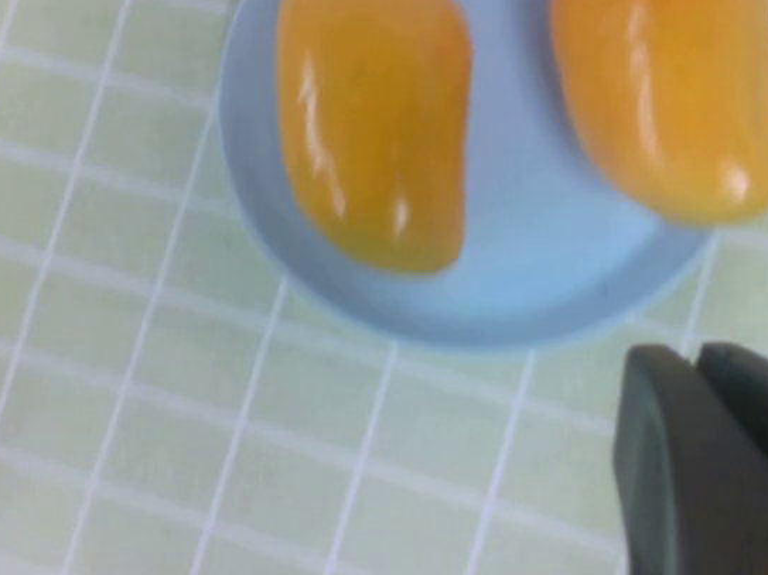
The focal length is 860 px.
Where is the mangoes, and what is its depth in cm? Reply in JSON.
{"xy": [372, 95], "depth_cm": 26.6}
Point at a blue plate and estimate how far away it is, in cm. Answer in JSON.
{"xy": [525, 250], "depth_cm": 31.7}
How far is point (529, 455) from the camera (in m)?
0.310
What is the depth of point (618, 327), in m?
0.310
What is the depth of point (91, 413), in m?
0.339
